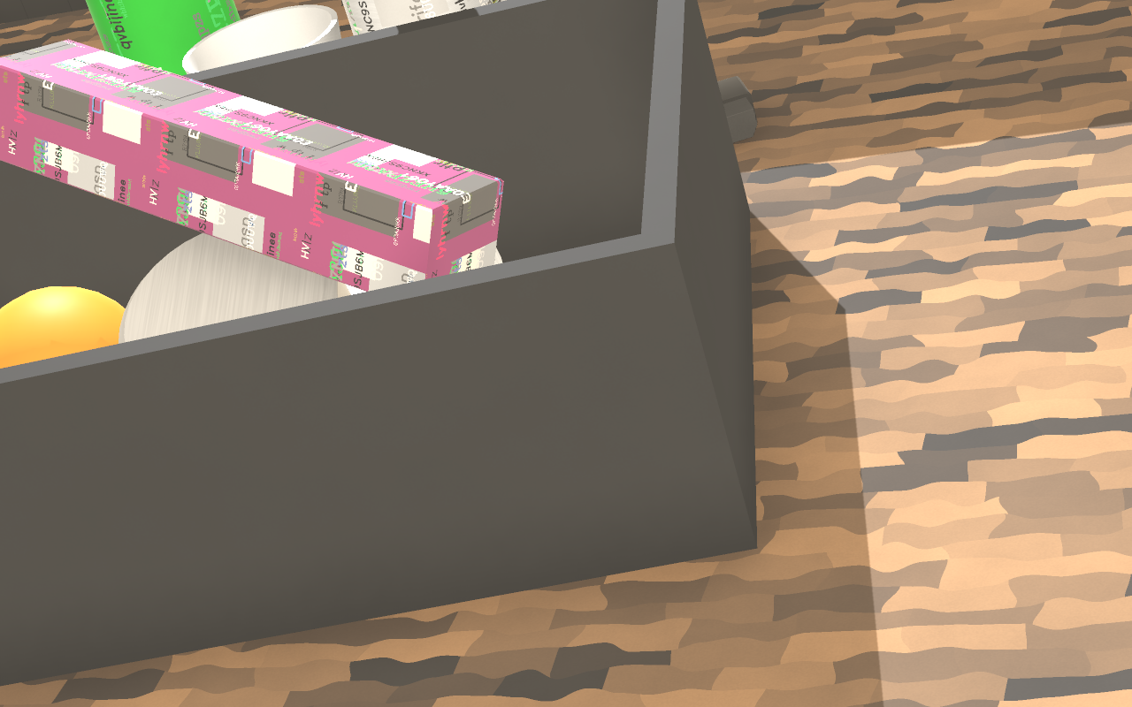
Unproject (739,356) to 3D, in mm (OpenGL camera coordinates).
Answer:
(64, -1, -824)

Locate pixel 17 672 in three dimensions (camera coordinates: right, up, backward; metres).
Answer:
(-0.198, -0.115, -0.805)

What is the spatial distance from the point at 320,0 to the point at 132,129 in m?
0.60

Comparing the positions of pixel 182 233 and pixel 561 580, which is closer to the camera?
pixel 561 580

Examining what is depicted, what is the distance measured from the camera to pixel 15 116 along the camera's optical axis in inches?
33.01

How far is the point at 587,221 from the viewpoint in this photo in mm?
978

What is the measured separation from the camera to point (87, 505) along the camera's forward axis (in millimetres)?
766

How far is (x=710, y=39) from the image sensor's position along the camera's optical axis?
1.17m

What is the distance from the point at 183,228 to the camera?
992 millimetres

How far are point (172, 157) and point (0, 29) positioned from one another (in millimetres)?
779

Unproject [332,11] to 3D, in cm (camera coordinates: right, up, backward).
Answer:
(-11.6, 17.0, -110.7)

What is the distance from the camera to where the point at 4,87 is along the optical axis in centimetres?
83.7

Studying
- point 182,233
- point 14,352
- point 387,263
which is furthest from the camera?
point 182,233

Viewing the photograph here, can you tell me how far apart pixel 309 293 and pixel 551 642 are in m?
0.16

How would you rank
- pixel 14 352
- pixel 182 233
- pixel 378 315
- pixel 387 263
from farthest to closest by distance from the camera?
pixel 182 233, pixel 14 352, pixel 387 263, pixel 378 315

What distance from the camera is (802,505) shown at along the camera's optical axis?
0.77 meters

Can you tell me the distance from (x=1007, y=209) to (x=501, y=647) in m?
0.31

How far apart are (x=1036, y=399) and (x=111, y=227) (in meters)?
0.43

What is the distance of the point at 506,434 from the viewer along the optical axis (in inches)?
29.19

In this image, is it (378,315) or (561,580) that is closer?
(378,315)

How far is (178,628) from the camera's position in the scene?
0.79m

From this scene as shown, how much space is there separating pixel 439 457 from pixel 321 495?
1.74 inches
